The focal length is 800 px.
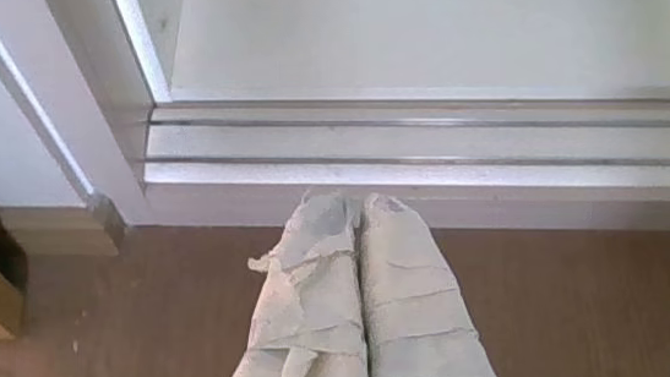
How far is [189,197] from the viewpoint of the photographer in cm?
75.4

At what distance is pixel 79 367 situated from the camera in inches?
28.35

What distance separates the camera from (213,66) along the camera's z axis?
2.593 feet

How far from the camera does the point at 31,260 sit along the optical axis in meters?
0.77

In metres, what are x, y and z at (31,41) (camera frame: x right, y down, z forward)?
(-0.207, -0.100, 0.531)

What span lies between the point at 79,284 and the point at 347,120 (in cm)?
30.9

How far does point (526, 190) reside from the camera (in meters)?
0.74

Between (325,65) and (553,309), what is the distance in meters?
0.32

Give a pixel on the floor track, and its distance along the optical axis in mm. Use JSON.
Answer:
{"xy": [529, 142], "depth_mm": 749}

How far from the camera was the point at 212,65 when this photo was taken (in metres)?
0.79

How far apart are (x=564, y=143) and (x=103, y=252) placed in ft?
1.48

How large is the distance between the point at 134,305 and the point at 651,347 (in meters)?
0.48

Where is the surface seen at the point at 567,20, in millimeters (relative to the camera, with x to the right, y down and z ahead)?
(227, -163, 808)

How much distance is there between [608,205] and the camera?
75.3 cm

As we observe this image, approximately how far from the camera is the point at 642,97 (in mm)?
769
